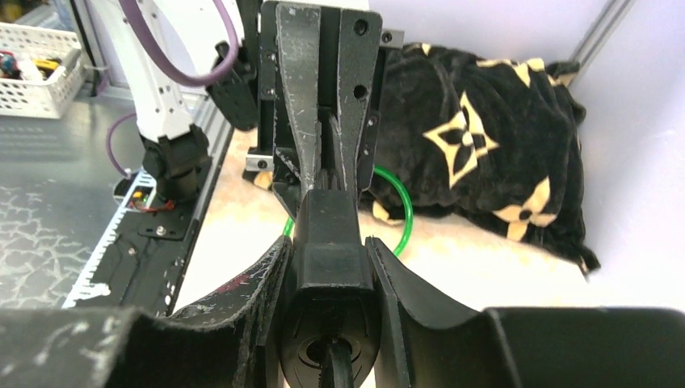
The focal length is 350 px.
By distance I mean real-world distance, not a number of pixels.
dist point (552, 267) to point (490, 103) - 331 millimetres.
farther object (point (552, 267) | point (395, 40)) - Point (552, 267).
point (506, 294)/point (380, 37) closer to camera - Point (380, 37).
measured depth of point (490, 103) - 607 millimetres.
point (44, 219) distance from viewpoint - 530 millimetres.
